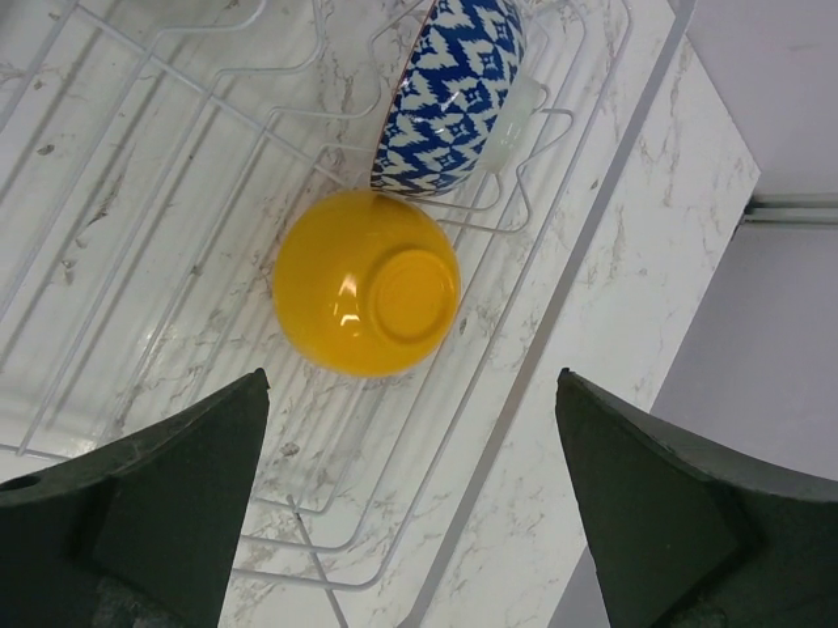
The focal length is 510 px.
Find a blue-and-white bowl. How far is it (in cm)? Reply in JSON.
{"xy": [466, 55], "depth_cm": 20.6}
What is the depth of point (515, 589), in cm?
47.2
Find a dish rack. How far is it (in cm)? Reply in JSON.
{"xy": [173, 131], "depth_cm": 26.2}
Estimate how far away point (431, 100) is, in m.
0.209
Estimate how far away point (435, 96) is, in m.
0.209
